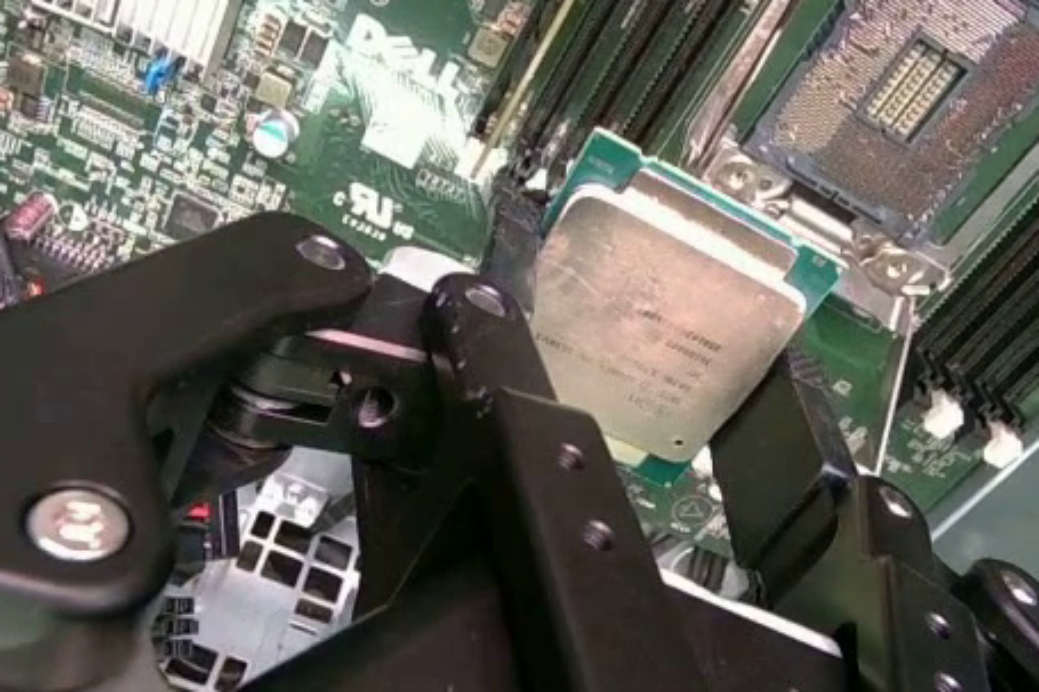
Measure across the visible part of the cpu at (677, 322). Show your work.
Real span: about 4.3 cm
Edge pixels: (540, 245), (765, 371)
Span in the image = sqrt((765 - 540)^2 + (371 - 245)^2) = 258 px
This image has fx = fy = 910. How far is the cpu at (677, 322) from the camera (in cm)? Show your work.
Distance = focal length * real span / span in the image = 910 * 4.3 / 258 = 15.2 cm
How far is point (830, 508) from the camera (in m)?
0.124
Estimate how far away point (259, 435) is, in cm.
10.6
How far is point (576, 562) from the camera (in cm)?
7.7
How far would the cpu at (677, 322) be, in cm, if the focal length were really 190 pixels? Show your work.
Distance = focal length * real span / span in the image = 190 * 4.3 / 258 = 3.2 cm
